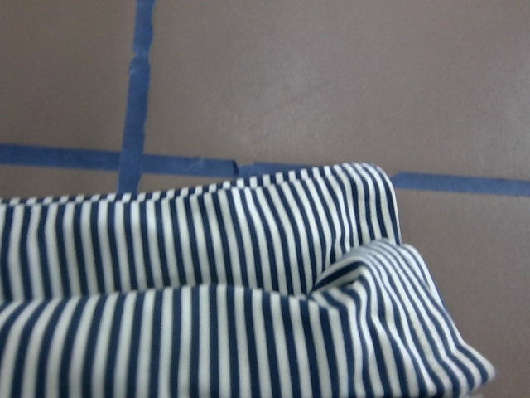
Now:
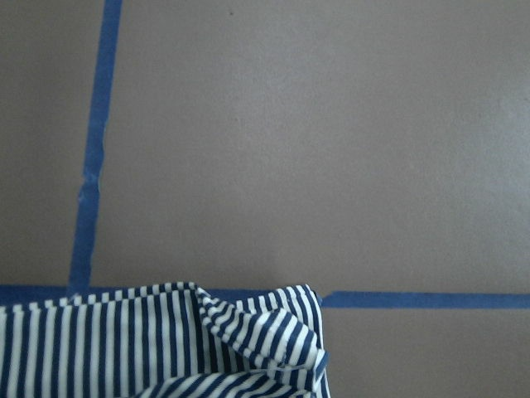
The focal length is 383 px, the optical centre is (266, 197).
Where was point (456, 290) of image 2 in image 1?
out of view
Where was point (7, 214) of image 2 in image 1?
[57, 81]
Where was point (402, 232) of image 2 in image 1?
[466, 119]
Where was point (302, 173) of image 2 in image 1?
[356, 59]
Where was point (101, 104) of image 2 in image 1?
out of view
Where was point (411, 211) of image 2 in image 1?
[473, 100]
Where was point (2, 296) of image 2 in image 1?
[54, 157]
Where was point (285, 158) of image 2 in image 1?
[336, 44]
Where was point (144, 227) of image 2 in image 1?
[197, 101]
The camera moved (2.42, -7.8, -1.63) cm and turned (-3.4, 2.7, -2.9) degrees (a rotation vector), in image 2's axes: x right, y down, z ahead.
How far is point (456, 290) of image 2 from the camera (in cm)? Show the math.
Match in image 1: out of view, so can't triangulate
Depth by eye ≈ 25.1 cm
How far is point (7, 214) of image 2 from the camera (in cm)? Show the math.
Match in image 1: (57, 81)
Lens distortion: small
Corrected for the turn = (57, 81) rotated by (3.4, -2.7, 2.9) degrees = (35, 41)
Shift in y = 41 − 214 = -173 px
Pixels from centre = 41 − 197 = -156 px
Depth = (focal length × move down − pixels from centre × move ahead) ÷ shift = (383 × (-7.8) − (-156) × (-1.63)) ÷ (-173) = (-2987.4 − 254.28) ÷ (-173) = -3241.68 ÷ (-173) = 18.7 cm
